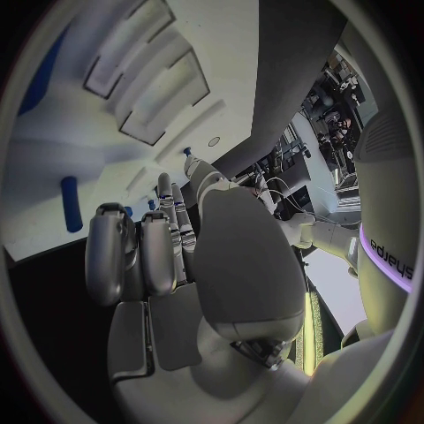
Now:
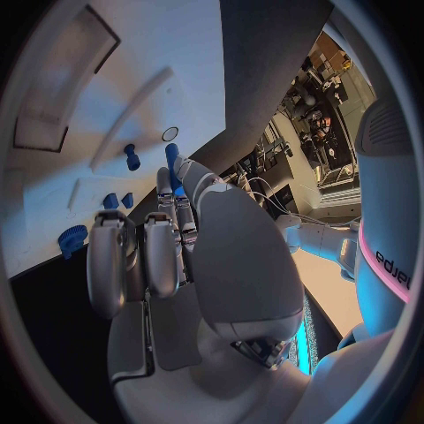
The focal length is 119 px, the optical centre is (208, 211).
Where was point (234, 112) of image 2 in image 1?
[258, 123]
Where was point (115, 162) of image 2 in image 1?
[175, 158]
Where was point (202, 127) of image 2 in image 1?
[234, 136]
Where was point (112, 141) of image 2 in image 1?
[178, 144]
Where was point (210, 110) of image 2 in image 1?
[242, 124]
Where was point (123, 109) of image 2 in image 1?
[190, 123]
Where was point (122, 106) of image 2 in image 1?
[190, 122]
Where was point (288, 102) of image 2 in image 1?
[306, 102]
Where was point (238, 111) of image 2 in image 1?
[262, 122]
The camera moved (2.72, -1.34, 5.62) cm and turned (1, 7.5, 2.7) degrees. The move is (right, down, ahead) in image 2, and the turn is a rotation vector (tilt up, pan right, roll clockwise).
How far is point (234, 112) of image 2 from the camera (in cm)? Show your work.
Match in image 1: (258, 123)
Lens distortion: too large to triangulate
Depth ≈ 19.0 cm
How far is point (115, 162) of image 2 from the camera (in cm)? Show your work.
Match in image 1: (175, 158)
Lens distortion: too large to triangulate
Depth ≈ 10.4 cm
